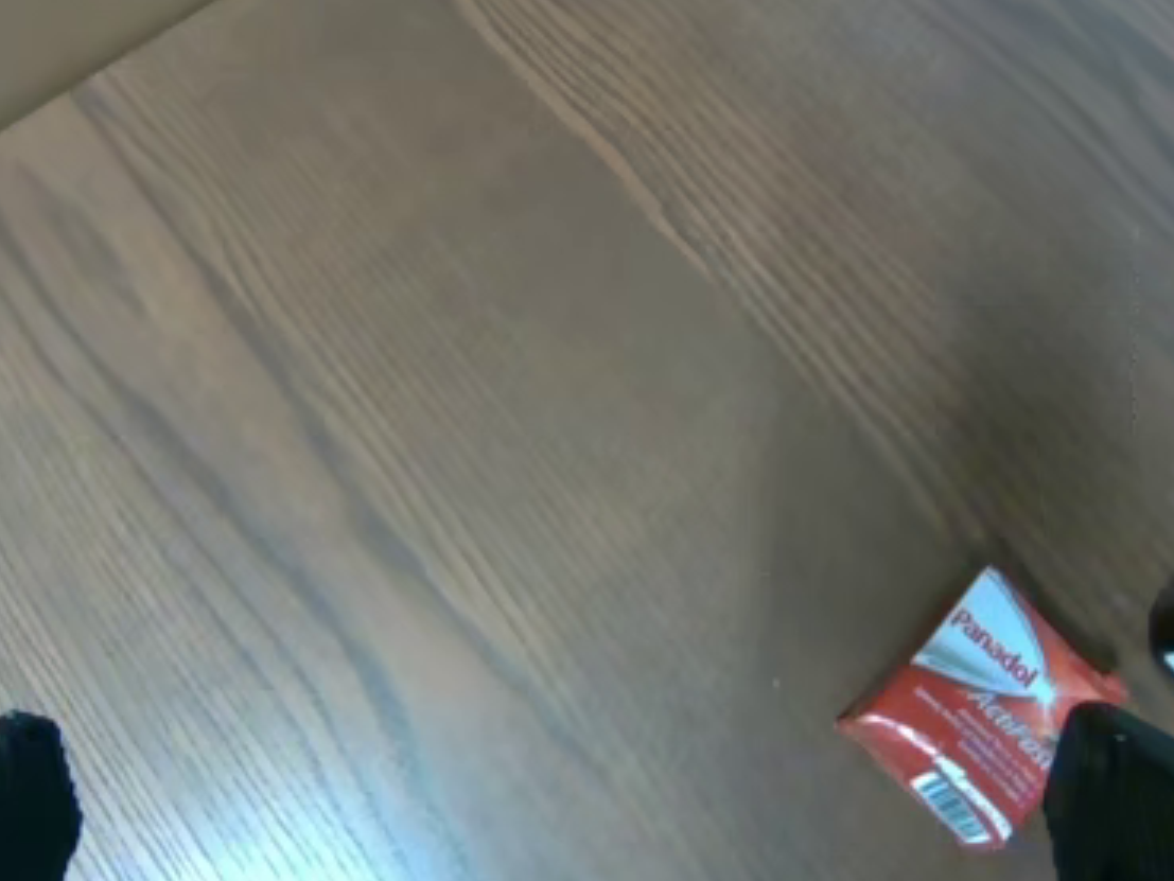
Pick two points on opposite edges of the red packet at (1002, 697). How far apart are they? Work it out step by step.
True size ≈ 8.3 cm
Endpoints: (914, 790), (1059, 638)
Apparent size = √((1059 - 914)² + (790 - 638)²) = 210 px
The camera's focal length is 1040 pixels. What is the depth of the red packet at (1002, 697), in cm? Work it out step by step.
Distance = focal length · true size / apparent size = 1040 · 8.3 / 210 = 41.1 cm
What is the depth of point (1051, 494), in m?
0.461
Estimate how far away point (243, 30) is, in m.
0.553
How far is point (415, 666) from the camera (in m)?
0.440
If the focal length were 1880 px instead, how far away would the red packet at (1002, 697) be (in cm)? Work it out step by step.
Distance = focal length · true size / apparent size = 1880 · 8.3 / 210 = 74.3 cm
